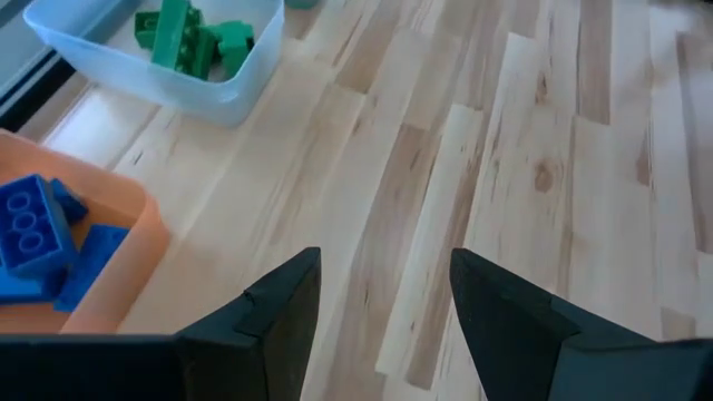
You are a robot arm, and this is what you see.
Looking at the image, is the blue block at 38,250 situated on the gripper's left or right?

That's left.

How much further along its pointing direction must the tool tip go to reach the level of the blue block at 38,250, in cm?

10.5 cm from the fingertips.

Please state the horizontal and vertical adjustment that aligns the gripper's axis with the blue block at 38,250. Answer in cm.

Go 21.4 cm to the left and 4.9 cm down.

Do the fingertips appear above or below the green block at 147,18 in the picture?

In the picture, the fingertips are below the green block at 147,18.

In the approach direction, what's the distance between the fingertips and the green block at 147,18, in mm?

298 mm ahead.

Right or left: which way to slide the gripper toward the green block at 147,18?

It's left for the green block at 147,18.

